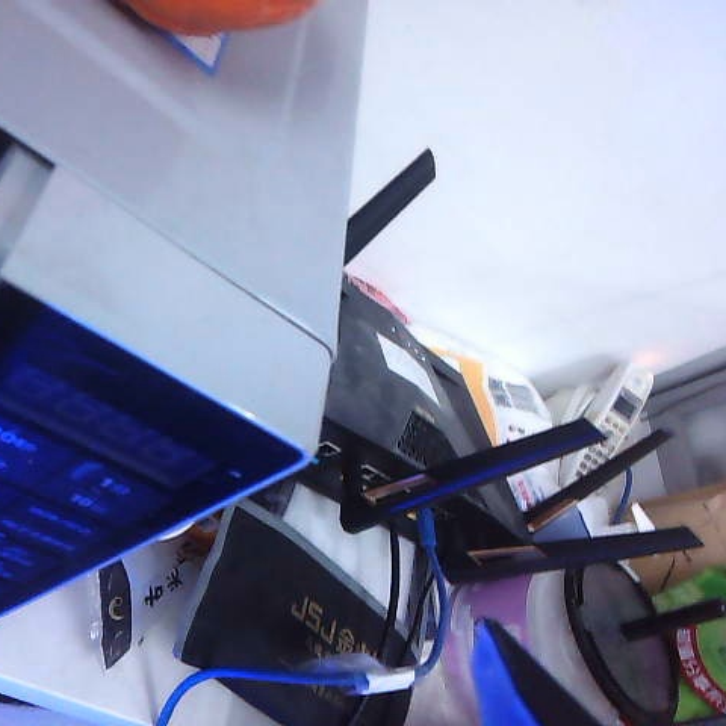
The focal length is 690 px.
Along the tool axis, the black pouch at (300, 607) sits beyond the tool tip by twenty-one centimetres.
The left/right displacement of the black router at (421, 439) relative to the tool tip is ten centimetres to the right.
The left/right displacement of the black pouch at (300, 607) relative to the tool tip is two centimetres to the right.
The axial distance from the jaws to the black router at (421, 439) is thirty-three centimetres.
